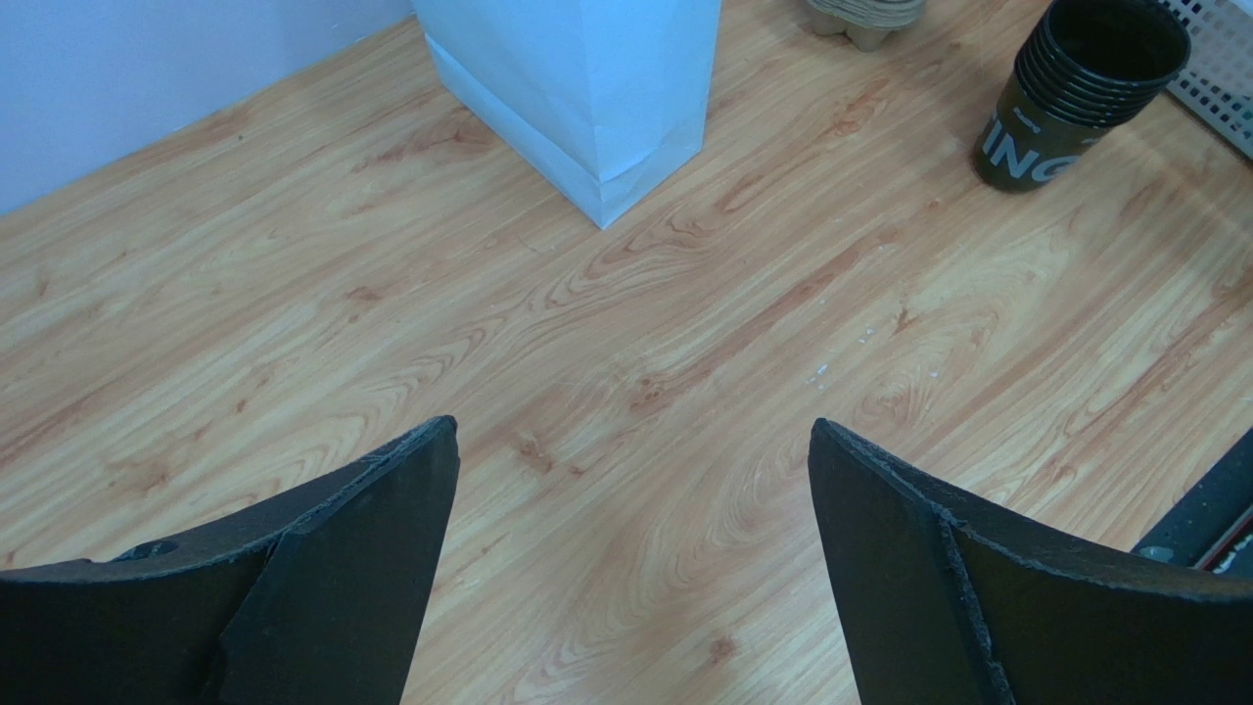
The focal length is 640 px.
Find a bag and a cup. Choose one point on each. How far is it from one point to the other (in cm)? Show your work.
Bag: pixel (580, 74), depth ≈ 36.0 cm
Cup: pixel (1107, 47), depth ≈ 44.0 cm
Offset across the image ≈ 36.6 cm
Depth offset = 44.0 - 36.0 = 8.0 cm
Straight-line distance = √(offset across the image² + depth offset²) = √(36.6² + 8.0²) = 37.5 cm
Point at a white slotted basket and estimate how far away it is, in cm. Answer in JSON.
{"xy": [1211, 86], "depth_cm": 51.2}
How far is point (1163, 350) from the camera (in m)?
0.457
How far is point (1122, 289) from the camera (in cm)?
47.6
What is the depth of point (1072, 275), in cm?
48.1
